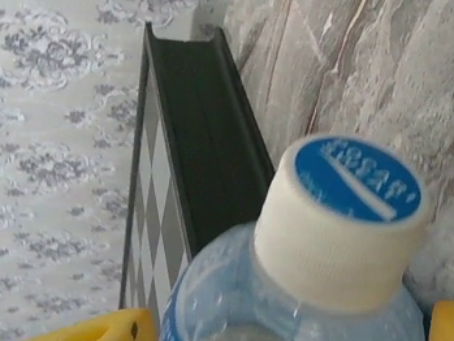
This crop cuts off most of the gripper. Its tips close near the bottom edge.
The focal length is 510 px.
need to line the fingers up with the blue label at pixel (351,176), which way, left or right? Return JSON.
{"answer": "right"}
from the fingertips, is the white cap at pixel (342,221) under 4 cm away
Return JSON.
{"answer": true}
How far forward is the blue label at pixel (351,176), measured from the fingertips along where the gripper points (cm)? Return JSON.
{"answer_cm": 1.3}
